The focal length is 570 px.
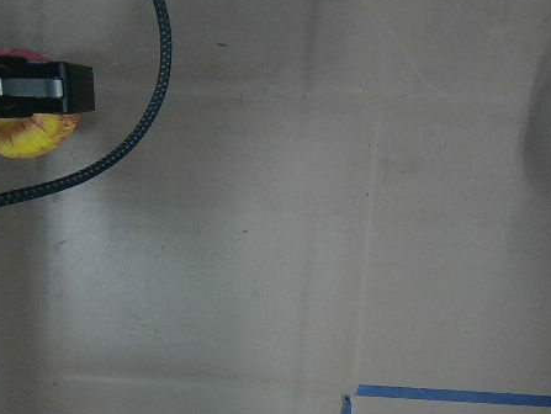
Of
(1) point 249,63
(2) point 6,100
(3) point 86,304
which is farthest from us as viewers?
(3) point 86,304

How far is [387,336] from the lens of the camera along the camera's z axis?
0.46 metres

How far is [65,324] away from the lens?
47.6cm

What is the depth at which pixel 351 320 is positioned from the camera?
0.46 m

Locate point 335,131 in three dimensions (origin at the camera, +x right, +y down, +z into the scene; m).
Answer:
(0.046, -0.058, 0.440)

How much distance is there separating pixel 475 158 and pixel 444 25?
0.333 feet

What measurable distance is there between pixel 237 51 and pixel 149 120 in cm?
8.4

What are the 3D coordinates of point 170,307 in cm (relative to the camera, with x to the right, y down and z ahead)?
(-8.5, 8.2, 46.8)

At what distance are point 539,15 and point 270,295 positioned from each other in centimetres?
29.5

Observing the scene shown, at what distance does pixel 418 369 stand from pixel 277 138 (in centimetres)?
22.1

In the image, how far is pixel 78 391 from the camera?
1.587ft

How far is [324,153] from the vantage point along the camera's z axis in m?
0.44

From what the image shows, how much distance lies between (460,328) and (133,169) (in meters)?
0.29

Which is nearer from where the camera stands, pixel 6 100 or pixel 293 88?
pixel 6 100

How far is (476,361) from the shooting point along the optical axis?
456mm

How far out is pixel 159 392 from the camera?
0.48 metres

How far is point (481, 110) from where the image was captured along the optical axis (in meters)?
0.43

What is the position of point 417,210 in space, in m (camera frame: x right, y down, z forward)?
(0.111, 0.002, 0.443)

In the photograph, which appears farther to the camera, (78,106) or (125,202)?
(125,202)

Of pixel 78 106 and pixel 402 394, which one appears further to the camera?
pixel 402 394

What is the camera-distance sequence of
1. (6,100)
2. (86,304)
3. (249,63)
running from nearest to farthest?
(6,100)
(249,63)
(86,304)

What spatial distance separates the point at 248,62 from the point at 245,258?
15.0 cm

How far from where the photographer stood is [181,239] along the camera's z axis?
0.46 meters
